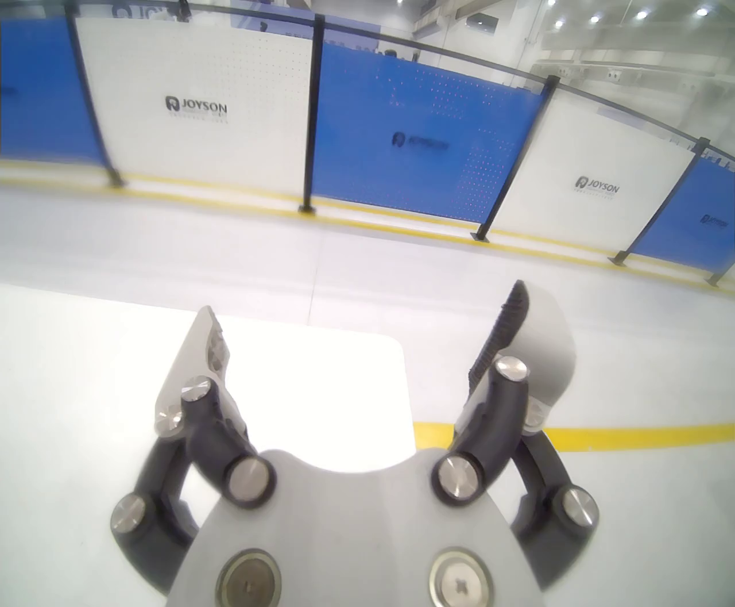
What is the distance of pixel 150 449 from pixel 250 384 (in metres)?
0.130

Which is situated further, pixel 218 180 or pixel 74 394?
pixel 218 180

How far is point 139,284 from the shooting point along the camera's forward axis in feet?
4.154

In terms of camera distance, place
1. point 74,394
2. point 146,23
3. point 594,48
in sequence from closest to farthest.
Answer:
point 74,394, point 146,23, point 594,48

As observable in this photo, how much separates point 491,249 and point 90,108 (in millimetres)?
2864

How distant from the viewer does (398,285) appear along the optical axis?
1.569m

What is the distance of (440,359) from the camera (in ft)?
4.055

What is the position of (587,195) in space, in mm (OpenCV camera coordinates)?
(1709, -730, 2058)

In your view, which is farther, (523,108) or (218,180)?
(218,180)

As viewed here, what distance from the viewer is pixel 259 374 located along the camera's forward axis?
0.396 meters

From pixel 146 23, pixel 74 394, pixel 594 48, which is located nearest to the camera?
pixel 74 394

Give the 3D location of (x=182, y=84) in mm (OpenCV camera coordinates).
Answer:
(-1104, -1224, 1556)

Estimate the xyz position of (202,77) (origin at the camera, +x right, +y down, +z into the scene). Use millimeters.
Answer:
(-965, -1249, 1540)

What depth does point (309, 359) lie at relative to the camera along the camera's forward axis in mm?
429

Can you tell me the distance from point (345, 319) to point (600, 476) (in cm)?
117.5

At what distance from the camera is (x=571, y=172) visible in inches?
76.67

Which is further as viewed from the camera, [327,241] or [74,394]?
[327,241]

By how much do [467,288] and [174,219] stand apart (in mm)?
1852

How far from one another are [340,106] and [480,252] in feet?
4.406

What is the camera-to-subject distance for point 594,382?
1.271 m

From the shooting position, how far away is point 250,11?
4.520 feet

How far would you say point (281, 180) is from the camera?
1950 millimetres

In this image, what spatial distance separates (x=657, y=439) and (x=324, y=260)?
181.1 centimetres
